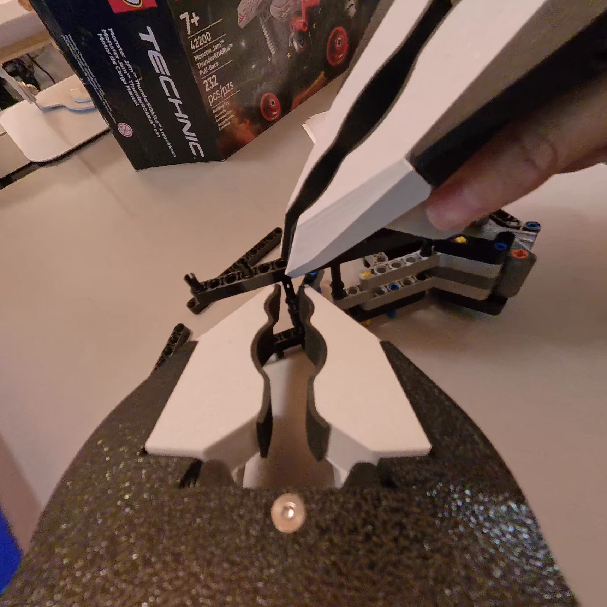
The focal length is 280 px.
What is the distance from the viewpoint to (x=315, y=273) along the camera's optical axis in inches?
5.67

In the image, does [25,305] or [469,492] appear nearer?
[469,492]

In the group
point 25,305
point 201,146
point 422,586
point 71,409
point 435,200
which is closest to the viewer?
point 422,586

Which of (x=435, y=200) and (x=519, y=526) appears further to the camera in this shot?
(x=435, y=200)

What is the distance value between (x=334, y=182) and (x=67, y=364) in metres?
0.20

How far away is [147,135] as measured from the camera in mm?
249

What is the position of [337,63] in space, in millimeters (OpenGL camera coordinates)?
(33, 246, -308)

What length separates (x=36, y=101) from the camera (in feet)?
1.12

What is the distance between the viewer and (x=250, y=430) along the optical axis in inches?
2.63

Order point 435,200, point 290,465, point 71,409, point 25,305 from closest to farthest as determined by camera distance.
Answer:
1. point 435,200
2. point 290,465
3. point 71,409
4. point 25,305

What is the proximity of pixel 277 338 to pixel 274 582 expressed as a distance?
12.3 cm

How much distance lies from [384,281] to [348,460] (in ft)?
0.32

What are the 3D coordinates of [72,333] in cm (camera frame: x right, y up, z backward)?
(-16.2, -2.2, -19.1)

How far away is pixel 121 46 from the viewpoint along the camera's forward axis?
0.20 meters

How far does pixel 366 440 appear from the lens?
0.214 ft

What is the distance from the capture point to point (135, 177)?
0.891 ft

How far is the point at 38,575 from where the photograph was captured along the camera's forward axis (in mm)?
42

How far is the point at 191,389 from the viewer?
0.08m

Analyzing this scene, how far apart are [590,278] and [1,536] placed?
0.35m

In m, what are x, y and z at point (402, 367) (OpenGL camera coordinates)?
(0.030, -0.020, -0.087)

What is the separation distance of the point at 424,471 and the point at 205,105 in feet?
0.90

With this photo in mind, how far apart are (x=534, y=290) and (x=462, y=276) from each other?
6.6 cm

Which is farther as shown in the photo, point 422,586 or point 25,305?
point 25,305
